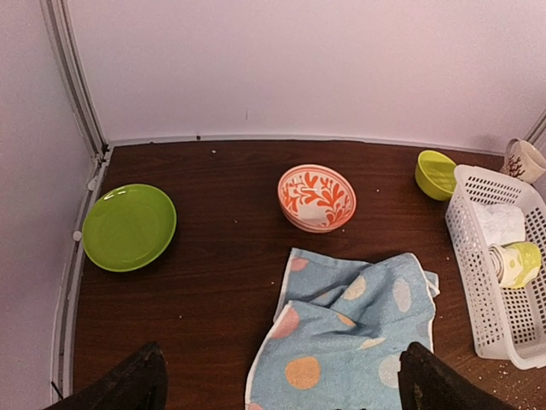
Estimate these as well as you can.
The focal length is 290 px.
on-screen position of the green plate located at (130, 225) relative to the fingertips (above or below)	Above.
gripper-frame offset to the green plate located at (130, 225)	Left 23 centimeters, down 9 centimeters, forward 29 centimeters.
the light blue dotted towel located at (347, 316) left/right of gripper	Right.
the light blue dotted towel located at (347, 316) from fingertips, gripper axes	Right 8 centimeters, down 18 centimeters, forward 20 centimeters.
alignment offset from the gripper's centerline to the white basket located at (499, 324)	Right 29 centimeters, down 17 centimeters.
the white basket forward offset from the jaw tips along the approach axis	14 centimeters.
